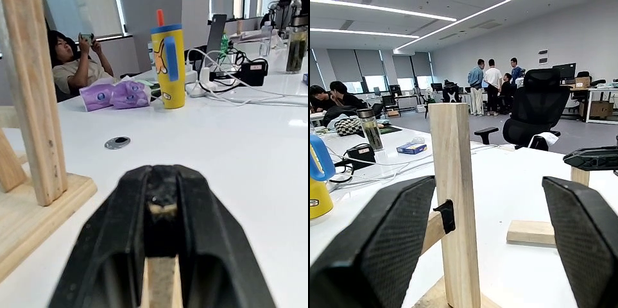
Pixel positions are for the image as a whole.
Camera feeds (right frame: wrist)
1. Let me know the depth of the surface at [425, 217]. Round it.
The depth is 3 inches.
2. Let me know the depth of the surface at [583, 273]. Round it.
The depth is 2 inches.
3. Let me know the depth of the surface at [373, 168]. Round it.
The depth is 29 inches.
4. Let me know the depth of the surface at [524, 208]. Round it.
The depth is 15 inches.
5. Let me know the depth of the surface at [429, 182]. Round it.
The depth is 4 inches.
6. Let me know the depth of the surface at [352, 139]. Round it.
The depth is 48 inches.
